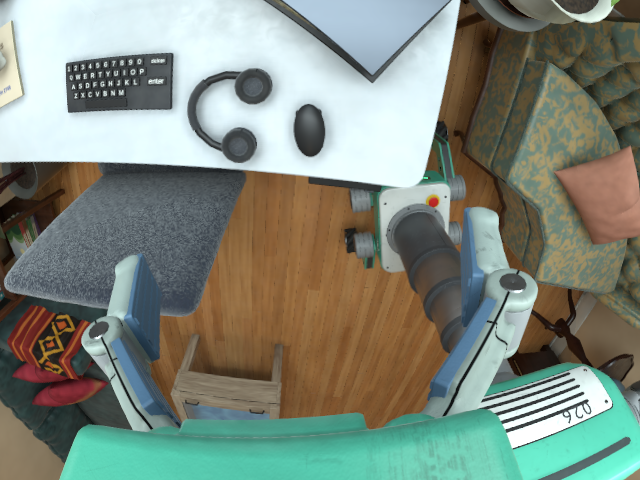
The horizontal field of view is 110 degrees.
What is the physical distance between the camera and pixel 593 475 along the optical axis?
254mm

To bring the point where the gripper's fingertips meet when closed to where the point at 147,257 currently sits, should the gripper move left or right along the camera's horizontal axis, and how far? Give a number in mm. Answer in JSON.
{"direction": "left", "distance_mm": 301}

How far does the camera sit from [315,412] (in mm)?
2333

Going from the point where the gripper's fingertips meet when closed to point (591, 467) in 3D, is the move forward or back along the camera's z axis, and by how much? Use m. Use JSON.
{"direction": "forward", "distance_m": 0.139}

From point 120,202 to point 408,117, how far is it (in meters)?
0.671

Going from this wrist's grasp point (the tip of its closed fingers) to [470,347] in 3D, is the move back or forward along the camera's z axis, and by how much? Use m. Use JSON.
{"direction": "back", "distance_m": 0.062}

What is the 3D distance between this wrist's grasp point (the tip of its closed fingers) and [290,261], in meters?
1.462

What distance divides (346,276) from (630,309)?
1409 millimetres

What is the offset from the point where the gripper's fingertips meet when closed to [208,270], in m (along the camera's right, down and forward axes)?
(-0.188, 0.048, 0.433)

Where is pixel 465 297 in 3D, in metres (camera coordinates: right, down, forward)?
(0.043, 0.017, 0.091)

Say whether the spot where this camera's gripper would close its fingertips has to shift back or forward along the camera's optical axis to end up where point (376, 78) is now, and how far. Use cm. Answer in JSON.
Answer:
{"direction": "forward", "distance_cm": 38.6}

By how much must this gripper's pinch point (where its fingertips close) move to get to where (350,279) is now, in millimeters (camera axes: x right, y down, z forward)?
(160, 191, 1517)

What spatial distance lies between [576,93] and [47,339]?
7.122 feet

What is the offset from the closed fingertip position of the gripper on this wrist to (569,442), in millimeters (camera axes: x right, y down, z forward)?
(358, 278, 184)

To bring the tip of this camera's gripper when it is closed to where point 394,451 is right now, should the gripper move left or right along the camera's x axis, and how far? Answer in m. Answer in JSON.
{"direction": "right", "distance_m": 0.017}

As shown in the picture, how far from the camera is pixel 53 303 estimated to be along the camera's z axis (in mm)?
1276

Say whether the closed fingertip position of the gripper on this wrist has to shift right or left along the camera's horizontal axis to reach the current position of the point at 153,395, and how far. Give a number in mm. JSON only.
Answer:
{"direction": "left", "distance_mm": 32}

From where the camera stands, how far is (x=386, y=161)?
653mm

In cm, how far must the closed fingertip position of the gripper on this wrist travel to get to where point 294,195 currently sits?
129.4

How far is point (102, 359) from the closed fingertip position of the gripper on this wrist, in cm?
8.0
